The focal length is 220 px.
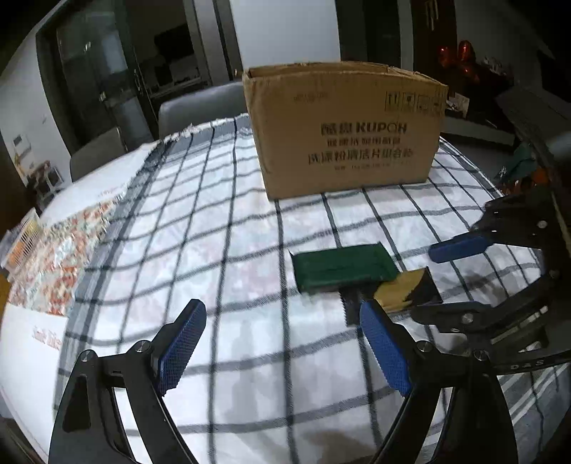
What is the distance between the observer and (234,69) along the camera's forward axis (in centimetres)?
97.0

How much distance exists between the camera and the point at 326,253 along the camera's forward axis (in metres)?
0.193

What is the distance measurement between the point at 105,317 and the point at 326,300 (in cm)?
24.9

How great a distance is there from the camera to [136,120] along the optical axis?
3.791 feet

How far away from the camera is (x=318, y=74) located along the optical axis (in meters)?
0.150

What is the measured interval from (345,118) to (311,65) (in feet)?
0.491

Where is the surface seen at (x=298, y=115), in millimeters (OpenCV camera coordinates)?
(15, -120, 182)

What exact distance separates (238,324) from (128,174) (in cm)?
50.8

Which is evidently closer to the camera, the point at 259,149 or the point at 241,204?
the point at 259,149

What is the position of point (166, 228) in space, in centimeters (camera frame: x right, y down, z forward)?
(-15.7, -1.9, 26.6)

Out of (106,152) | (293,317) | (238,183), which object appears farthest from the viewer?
(106,152)

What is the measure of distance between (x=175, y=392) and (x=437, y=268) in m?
0.265

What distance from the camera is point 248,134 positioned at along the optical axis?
0.434 meters

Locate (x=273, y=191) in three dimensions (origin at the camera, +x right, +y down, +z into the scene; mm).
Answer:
(-11, -60, 253)

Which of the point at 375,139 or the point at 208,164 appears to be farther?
the point at 208,164

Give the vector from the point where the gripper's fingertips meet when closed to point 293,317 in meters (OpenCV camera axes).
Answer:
(0.009, 0.026, 0.041)

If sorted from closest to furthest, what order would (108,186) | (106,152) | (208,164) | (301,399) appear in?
(301,399), (208,164), (108,186), (106,152)

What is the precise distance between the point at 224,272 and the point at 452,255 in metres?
0.207

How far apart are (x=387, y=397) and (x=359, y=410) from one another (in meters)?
0.022

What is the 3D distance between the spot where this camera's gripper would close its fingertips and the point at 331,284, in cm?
5.3

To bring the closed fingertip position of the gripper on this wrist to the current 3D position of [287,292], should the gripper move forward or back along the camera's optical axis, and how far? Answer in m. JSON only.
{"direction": "forward", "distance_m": 0.056}

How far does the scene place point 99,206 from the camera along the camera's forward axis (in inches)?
14.36

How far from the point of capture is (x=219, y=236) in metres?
0.241

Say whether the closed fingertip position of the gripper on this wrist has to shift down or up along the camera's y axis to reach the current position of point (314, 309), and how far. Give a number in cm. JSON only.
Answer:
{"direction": "down", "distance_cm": 2.0}

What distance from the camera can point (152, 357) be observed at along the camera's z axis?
63 millimetres

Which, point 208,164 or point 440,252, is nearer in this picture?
point 440,252

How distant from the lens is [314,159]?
224 mm
